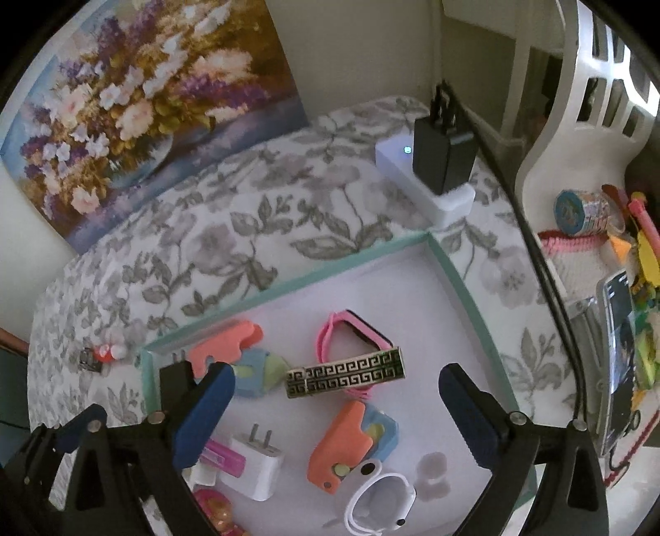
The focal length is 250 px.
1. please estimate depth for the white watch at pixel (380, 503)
I'd estimate 12.7 centimeters.
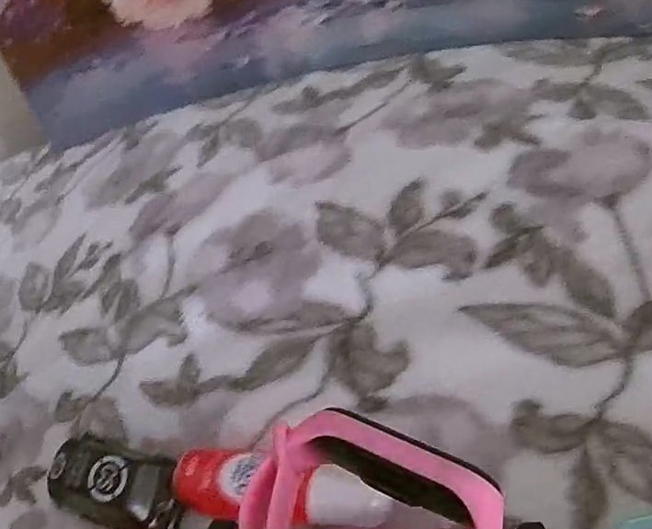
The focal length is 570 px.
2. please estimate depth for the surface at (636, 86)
I'd estimate 26.1 centimeters.
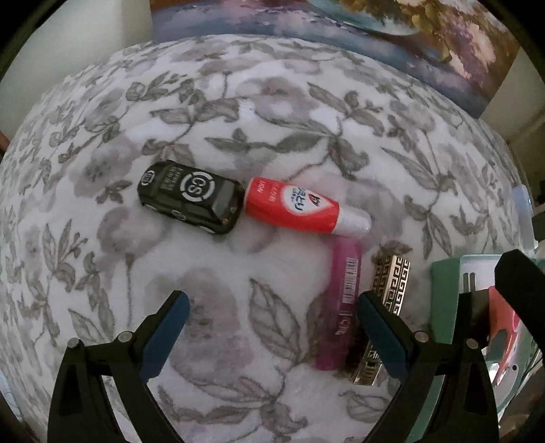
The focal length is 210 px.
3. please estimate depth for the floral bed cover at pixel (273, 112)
I'd estimate 14.6 centimeters.
